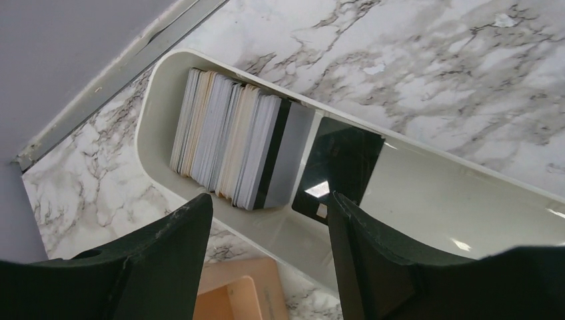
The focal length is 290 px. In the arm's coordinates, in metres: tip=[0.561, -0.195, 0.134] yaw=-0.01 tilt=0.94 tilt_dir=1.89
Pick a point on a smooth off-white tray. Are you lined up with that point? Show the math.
Smooth off-white tray: at (468, 210)
Spot straight below the gripper: (324, 186)
Error right in the picture ≈ 0.105 m
Error up in the picture ≈ -0.014 m
Picture right, in the arm's axes = (cos(yaw), sin(yaw)) = (cos(-0.01), sin(-0.01)) = (1.000, -0.010)
Picture up, in the arm's axes = (-sin(yaw), cos(yaw)) = (0.010, 1.000)
Move = error right · picture right + error up · picture up = 0.105 · (1.000, -0.010) + (-0.014) · (0.010, 1.000) = (0.105, -0.015) m
Target = tip + move = (0.561, -0.195) + (0.105, -0.015) = (0.666, -0.210) m
Distance to move = √(0.105² + (-0.015)²) = 0.106 m
Lined up (within 0.02 m)? 0.106 ≥ 0.02, so no
